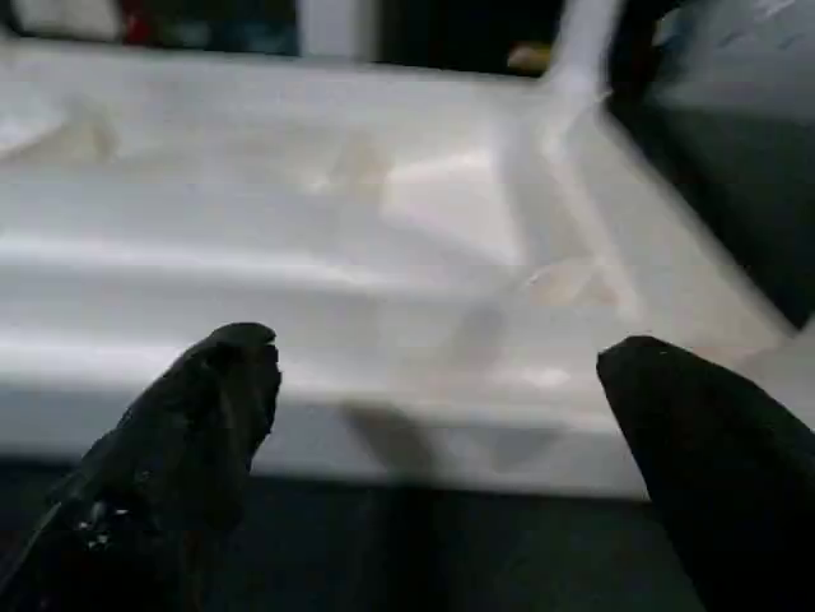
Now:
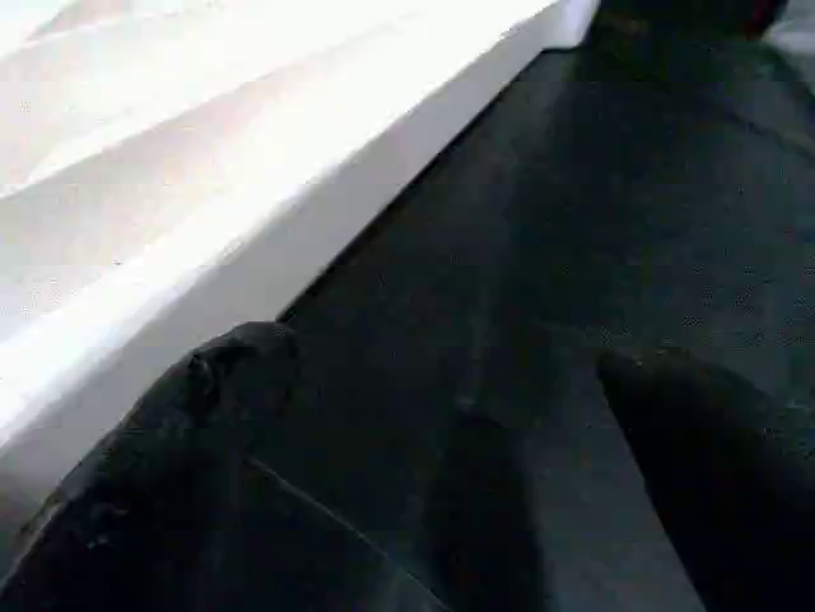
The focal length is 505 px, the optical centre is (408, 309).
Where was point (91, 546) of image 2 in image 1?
on the gripper
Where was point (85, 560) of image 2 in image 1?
on the gripper
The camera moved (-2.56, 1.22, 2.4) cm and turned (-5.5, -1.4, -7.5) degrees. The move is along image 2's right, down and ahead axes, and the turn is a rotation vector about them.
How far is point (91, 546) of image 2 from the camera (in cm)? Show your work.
Match in image 1: it moves with the camera, so can't triangulate
Depth ~ 5.7 cm
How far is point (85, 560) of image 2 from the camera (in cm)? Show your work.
Match in image 1: it moves with the camera, so can't triangulate
Depth ~ 5.6 cm
